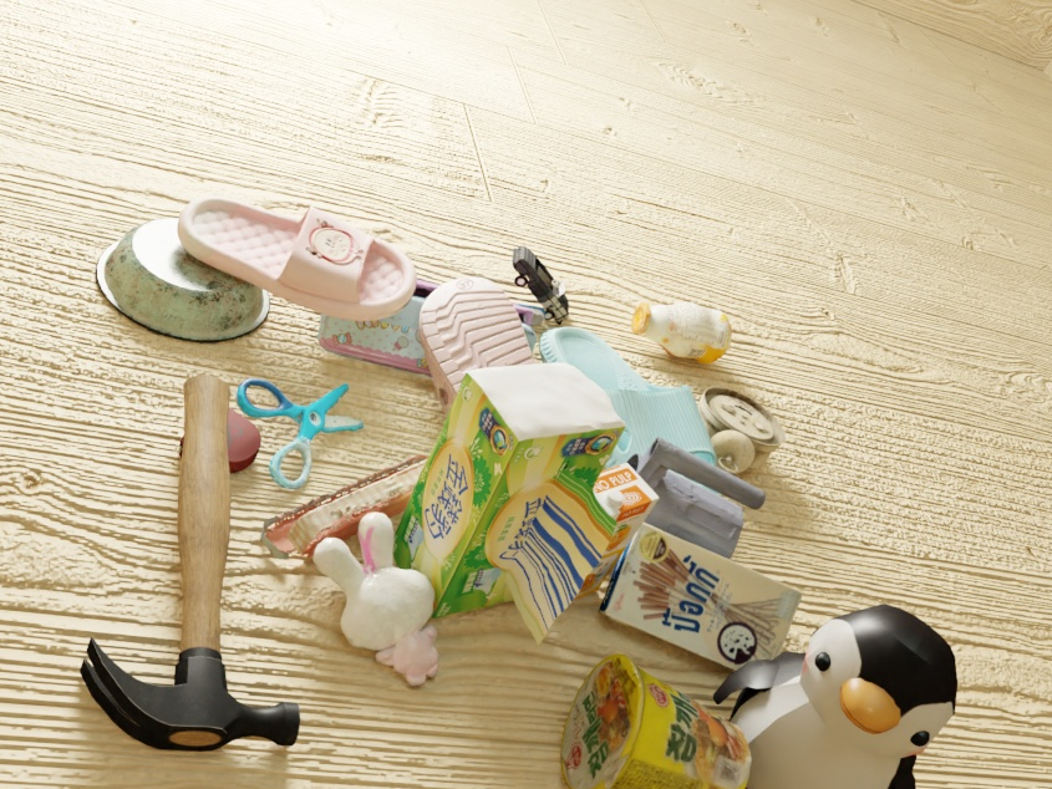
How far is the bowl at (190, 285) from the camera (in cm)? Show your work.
Opposite edges: (127, 231), (251, 332)
Real size ~ 14.5 cm
Apparent size = sqrt((251 - 127)**2 + (332 - 231)**2) = 160 px
Focal length ~ 1140 px
Distance from the camera = focal length * real size / apparent size = 1140 * 14.5 / 160 = 103.3 cm
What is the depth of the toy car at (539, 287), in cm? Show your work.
Opposite edges: (512, 253), (568, 314)
Real size ~ 8.9 cm
Apparent size = sqrt((568 - 512)**2 + (314 - 253)**2) = 83 px
Distance from the camera = focal length * real size / apparent size = 1140 * 8.9 / 83 = 122.2 cm
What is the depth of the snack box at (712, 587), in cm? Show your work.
Opposite edges: (617, 567), (786, 638)
Real size ~ 15.0 cm
Apparent size = sqrt((786 - 617)**2 + (638 - 567)**2) = 183 px
Distance from the camera = focal length * real size / apparent size = 1140 * 15.0 / 183 = 93.4 cm
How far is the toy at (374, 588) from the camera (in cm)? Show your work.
Opposite edges: (333, 537), (419, 686)
Real size ~ 12.5 cm
Apparent size = sqrt((419 - 333)**2 + (686 - 537)**2) = 172 px
Distance from the camera = focal length * real size / apparent size = 1140 * 12.5 / 172 = 82.8 cm
